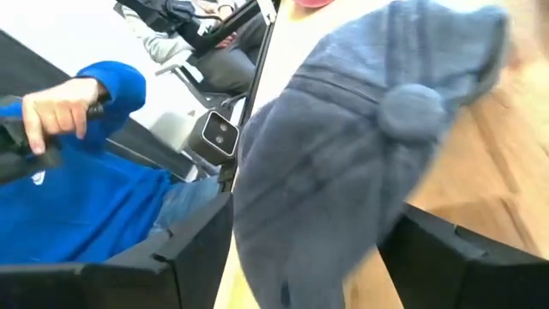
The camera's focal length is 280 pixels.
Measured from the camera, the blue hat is 3.3 inches away.
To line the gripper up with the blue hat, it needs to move 0.3 inches to the right.
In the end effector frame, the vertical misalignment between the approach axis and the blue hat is 1.2 inches up.
